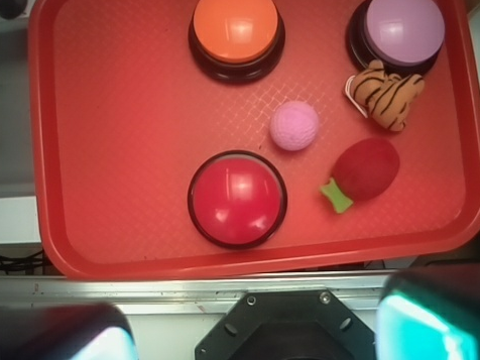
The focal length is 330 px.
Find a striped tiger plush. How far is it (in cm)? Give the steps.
Location: (382, 96)
Opposite edges: (351, 77), (410, 105)
Size in the image = √((410 − 351)² + (105 − 77)²) = 65 px
Actual size ≈ 5.5 cm
Depth = focal length × actual size / size in the image = 330 × 5.5 / 65 = 27.9 cm
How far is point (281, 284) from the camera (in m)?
0.286
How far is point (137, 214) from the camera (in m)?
0.296
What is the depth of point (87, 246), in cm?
29.5
